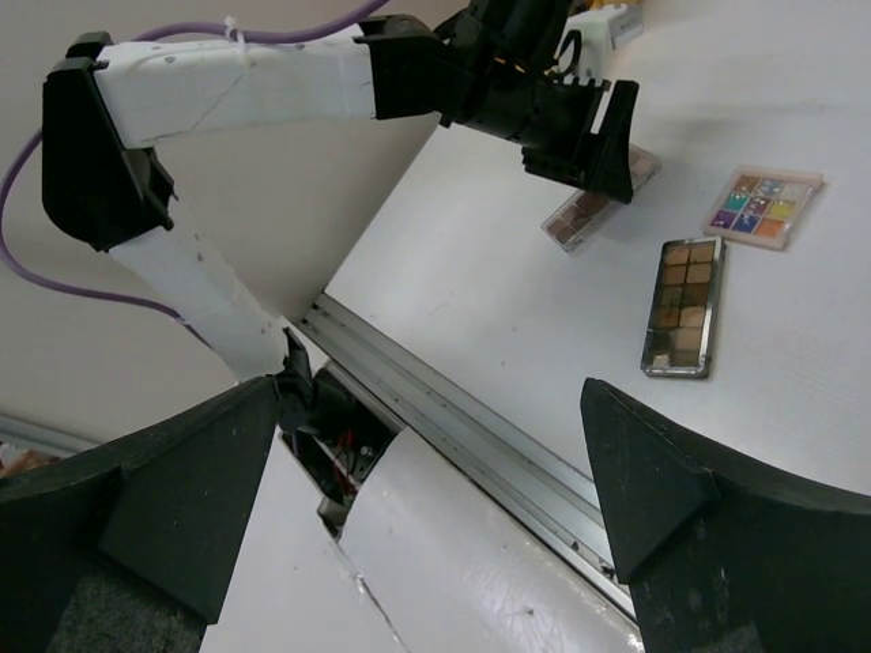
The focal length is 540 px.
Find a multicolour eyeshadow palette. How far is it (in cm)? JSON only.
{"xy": [678, 340], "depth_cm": 44.1}
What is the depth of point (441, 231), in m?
0.730
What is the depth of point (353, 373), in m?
0.714
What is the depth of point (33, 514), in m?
0.063
